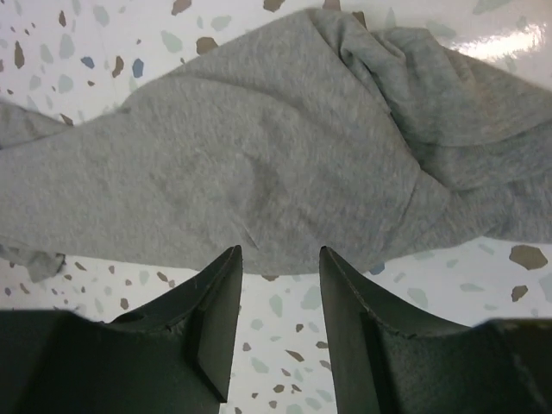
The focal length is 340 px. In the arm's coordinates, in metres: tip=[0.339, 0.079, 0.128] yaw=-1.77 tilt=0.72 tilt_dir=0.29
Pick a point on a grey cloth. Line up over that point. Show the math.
Grey cloth: at (319, 131)
Going straight down, the gripper lands at: (327, 211)
Error right in the image: about -0.007 m
Error up in the image: about 0.051 m
Image right, in the arm's axes = (cos(yaw), sin(yaw)) = (cos(-1.77), sin(-1.77)) = (-0.198, -0.980)
Image up, in the arm's axes = (-sin(yaw), cos(yaw)) = (0.980, -0.198)
Move = error right * image right + error up * image up = -0.007 * (-0.198, -0.980) + 0.051 * (0.980, -0.198) = (0.051, -0.003) m
Target = tip + move = (0.339, 0.079) + (0.051, -0.003) = (0.390, 0.076) m
Distance to move = sqrt(0.051^2 + (-0.003)^2) = 0.051 m
Lined up already (within 0.02 m)? 0.051 >= 0.02, so no
